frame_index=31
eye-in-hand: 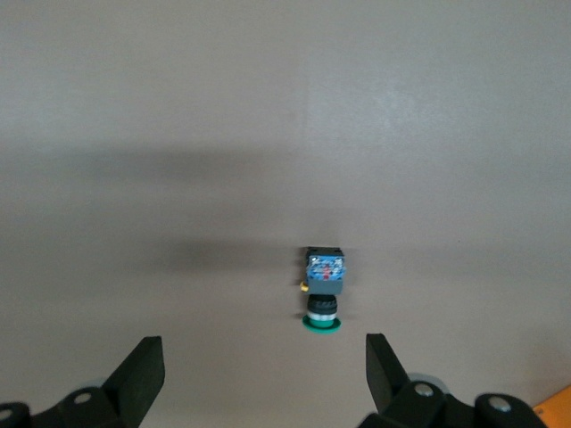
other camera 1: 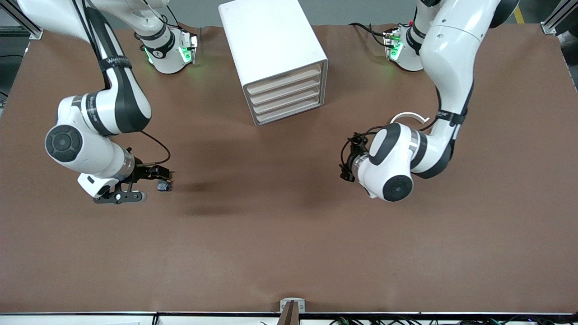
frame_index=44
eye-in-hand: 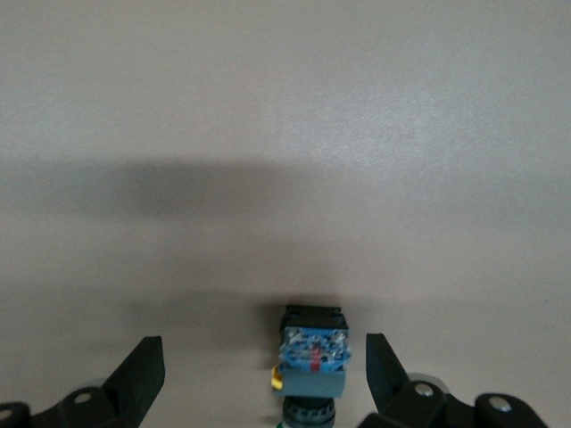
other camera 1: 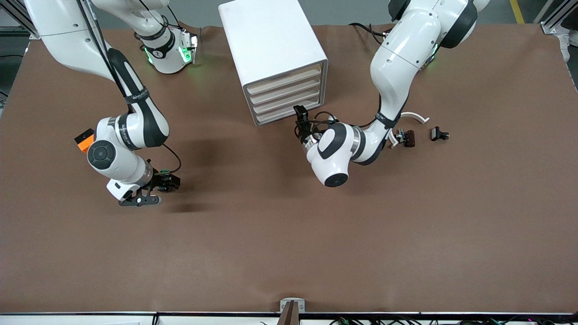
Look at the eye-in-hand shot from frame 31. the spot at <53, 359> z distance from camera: 37 cm
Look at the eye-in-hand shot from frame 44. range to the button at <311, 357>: 17 cm
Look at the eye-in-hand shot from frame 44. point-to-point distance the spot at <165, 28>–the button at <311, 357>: 18 cm
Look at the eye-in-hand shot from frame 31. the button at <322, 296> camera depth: 33 cm
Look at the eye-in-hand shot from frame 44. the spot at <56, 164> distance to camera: 19 cm
